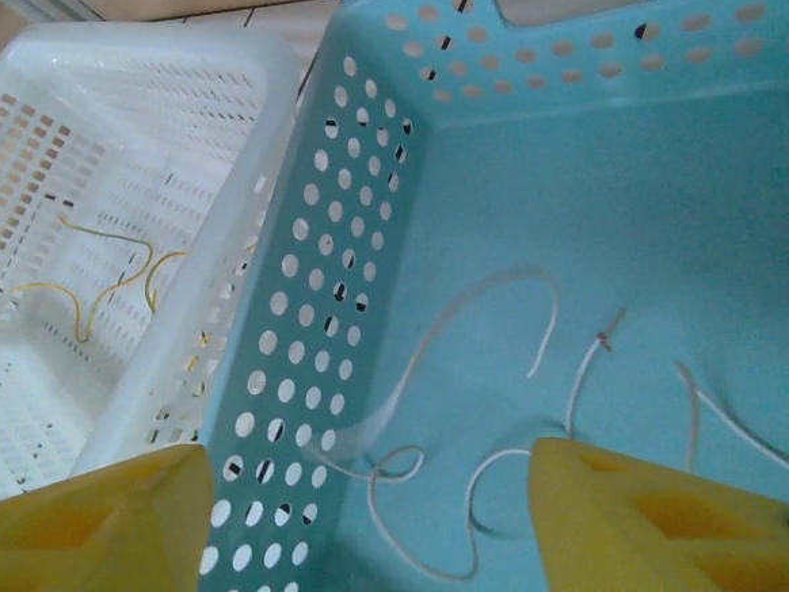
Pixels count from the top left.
camera-relative depth of the light blue basket at [468, 145] versus the white basket at [113, 128]: closer or farther?
A: farther
B: closer
B
Which way across the photo must the white basket at [113, 128] be dragged so that it reaches the light blue basket at [468, 145]? Select right or left.
A: right
B: left
A
